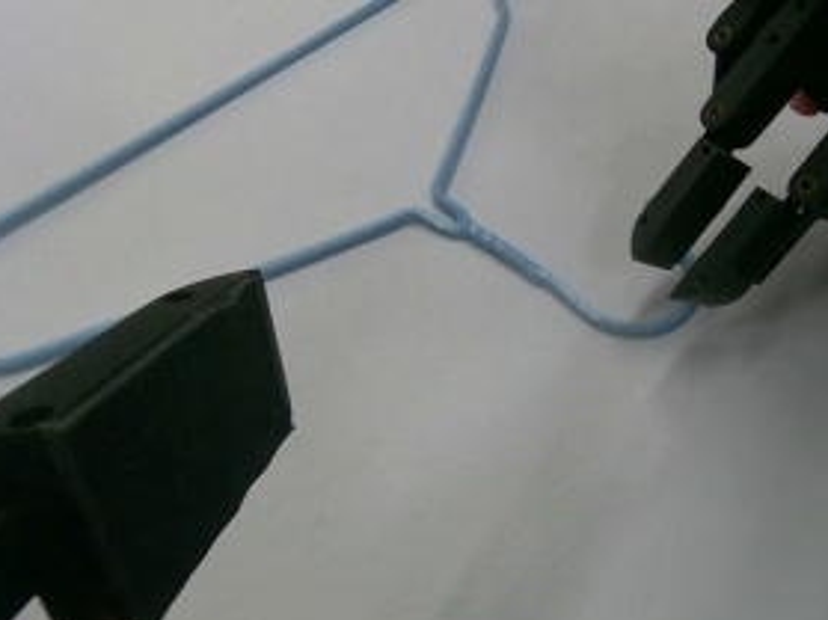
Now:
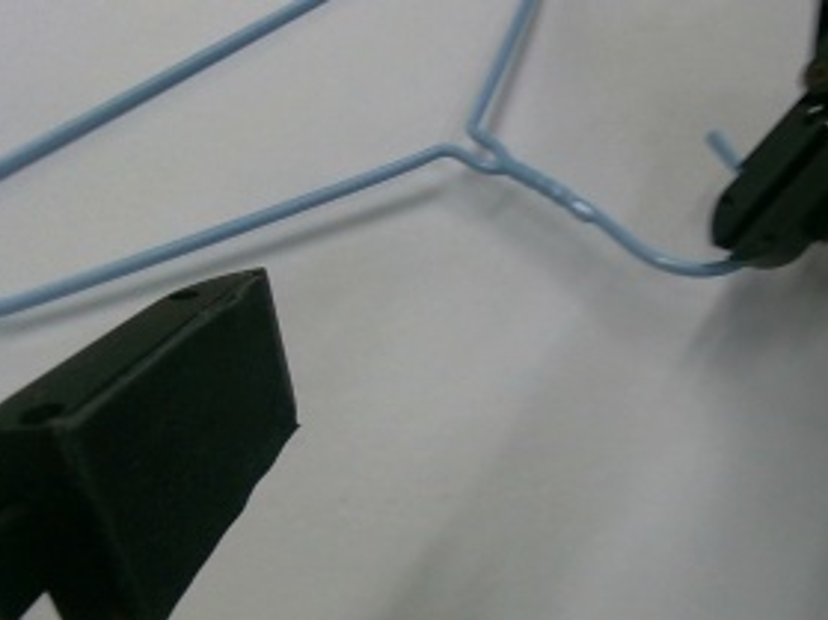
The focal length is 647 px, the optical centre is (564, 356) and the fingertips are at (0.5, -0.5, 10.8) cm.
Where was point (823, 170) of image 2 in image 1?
[748, 219]
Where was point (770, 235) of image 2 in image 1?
[704, 276]
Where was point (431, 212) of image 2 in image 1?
[401, 276]
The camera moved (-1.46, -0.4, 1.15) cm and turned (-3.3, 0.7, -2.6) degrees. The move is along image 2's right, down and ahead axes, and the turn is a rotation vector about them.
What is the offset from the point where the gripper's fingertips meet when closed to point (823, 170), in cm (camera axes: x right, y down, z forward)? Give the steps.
Match in image 1: (748, 219)
Lens distortion: small
With the camera's turn undone = (748, 219) rotated by (3.3, -0.7, 2.6) degrees = (749, 189)
Disparity in x = 749 − 823 = -74 px
Pixels from centre = 749 − 564 = 185 px
Depth = (focal length × move right − pixels from centre × move ahead) / disparity = (647 × (-1.46) − 185 × 1.15) / (-74) = (-944.62 − 212.75) / (-74) = -1157.37 / (-74) = 15.6 cm
Right of the camera = (x − centre x) × depth / focal length = (823 − 564) × 15.6 / 647 = 6.2 cm
Down from the camera = (y − centre y) × depth / focal length = (170 − 356) × 15.6 / 647 = -4.5 cm
Offset = (right, down, depth) − fingertips = (6.2, -4.5, 15.6) − (0.5, -0.5, 10.8) = (5.7, -4.0, 4.8) cm
Would closing now pinch that exact spot? no
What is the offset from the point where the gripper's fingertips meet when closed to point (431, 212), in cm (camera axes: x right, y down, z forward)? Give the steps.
Match in image 1: (401, 276)
Lens distortion: small
With the camera's turn undone = (401, 276) rotated by (3.3, -0.7, 2.6) degrees = (396, 230)
Disparity in x = 396 − 431 = -35 px
Pixels from centre = 396 − 564 = -168 px
Depth = (focal length × move right − pixels from centre × move ahead) / disparity = (647 × (-1.46) − (-168) × 1.15) / (-35) = (-944.62 − (-193.2)) / (-35) = -751.42 / (-35) = 21.5 cm
Right of the camera = (x − centre x) × depth / focal length = (431 − 564) × 21.5 / 647 = -4.4 cm
Down from the camera = (y − centre y) × depth / focal length = (212 − 356) × 21.5 / 647 = -4.8 cm
Offset = (right, down, depth) − fingertips = (-4.4, -4.8, 21.5) − (0.5, -0.5, 10.8) = (-4.9, -4.3, 10.7) cm
Would closing now pinch that exact spot? no
